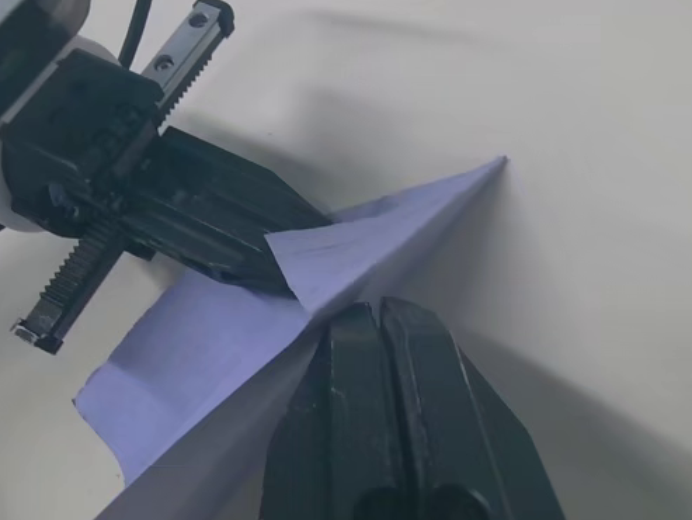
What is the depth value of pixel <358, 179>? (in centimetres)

Roughly 16.7 centimetres.

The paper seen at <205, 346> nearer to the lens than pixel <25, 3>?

No.

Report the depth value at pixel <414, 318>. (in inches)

Roughly 3.2 inches.

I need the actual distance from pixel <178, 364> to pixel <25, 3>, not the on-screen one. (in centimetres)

Roughly 9.0 centimetres.

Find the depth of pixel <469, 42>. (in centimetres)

Roughly 16.7 centimetres.

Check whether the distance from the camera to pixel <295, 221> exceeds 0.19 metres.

No.

